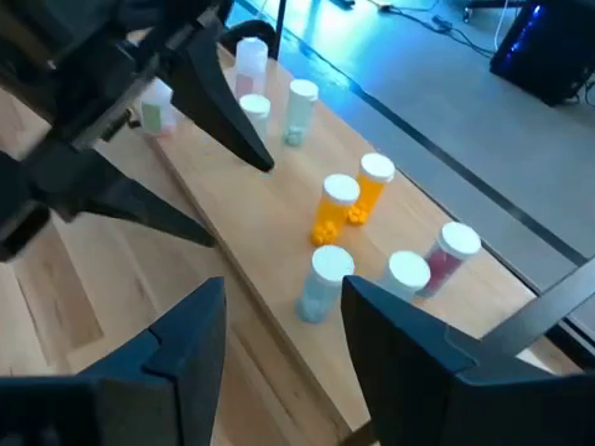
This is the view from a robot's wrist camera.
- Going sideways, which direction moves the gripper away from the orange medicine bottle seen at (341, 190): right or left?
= left
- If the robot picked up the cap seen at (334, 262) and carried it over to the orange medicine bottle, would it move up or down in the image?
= up
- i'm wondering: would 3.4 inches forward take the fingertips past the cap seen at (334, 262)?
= No.
